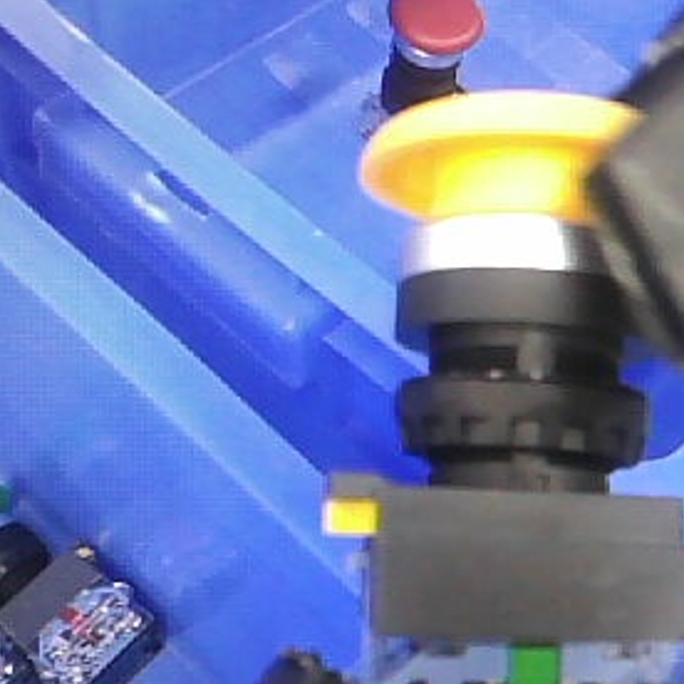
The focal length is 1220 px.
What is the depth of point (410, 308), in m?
0.132
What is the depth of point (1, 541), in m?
0.393
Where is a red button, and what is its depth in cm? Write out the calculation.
Pixel: (437, 13)
Edges: (390, 17), (482, 17)
Size in the image = 482 − 390 = 92 px
True size ≈ 3.7 cm
Distance from the camera = focal length × true size ÷ size in the image = 1220 × 3.7 ÷ 92 = 49.1 cm
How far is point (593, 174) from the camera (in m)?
0.127
